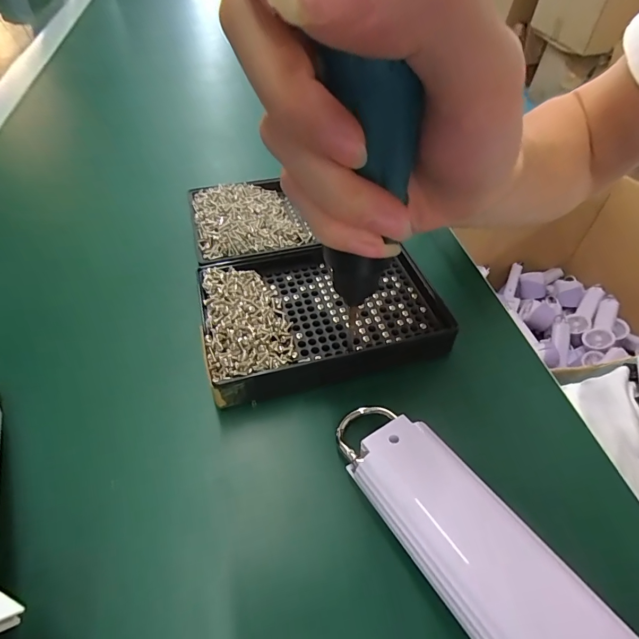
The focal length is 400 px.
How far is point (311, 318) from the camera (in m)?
0.22
